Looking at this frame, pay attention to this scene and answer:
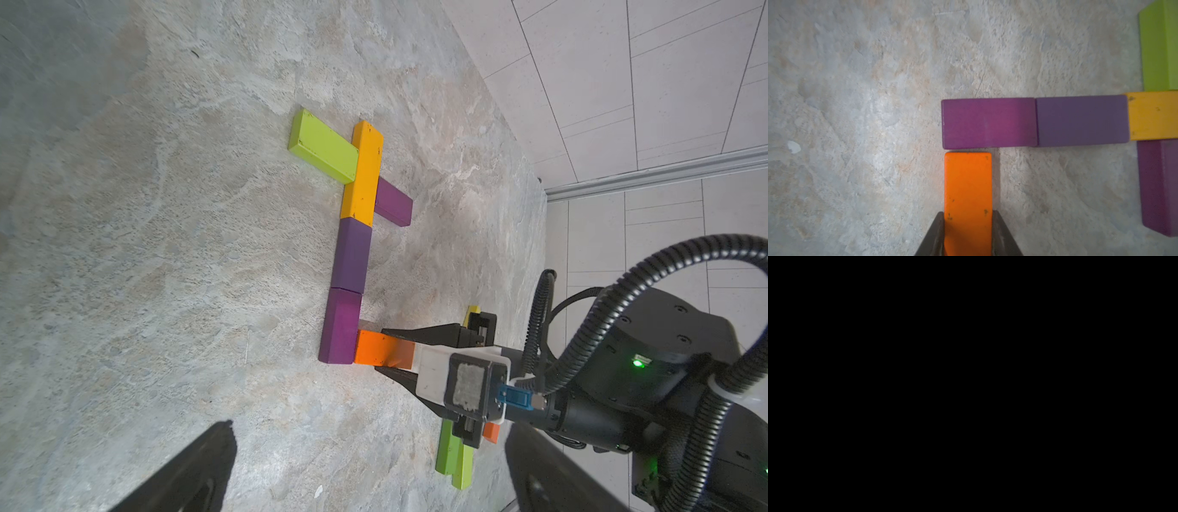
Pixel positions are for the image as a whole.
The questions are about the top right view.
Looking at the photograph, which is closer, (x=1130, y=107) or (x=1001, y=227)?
(x=1001, y=227)

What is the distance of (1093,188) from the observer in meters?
0.110

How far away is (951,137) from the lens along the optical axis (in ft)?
0.293

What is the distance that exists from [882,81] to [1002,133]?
0.094 metres

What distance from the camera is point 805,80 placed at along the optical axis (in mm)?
105

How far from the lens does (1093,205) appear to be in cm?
10.9

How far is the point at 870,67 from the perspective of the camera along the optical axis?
4.21 inches

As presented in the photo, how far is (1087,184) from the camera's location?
4.31 inches

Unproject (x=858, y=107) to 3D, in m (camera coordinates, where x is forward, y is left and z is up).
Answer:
(0.105, 0.079, 0.019)

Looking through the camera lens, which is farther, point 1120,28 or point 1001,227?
point 1120,28

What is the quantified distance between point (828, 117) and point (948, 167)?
9.6cm

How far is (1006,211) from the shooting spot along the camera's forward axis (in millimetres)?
106

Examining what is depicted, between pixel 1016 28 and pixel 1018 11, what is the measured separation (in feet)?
0.038

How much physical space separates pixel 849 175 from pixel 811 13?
0.380 feet

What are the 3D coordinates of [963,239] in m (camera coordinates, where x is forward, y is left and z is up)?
(0.084, 0.002, -0.057)

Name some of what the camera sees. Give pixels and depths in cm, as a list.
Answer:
- purple block (989, 122): 9.3 cm
- orange block (967, 188): 8.6 cm

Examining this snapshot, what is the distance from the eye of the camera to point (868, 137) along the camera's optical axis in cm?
10.5
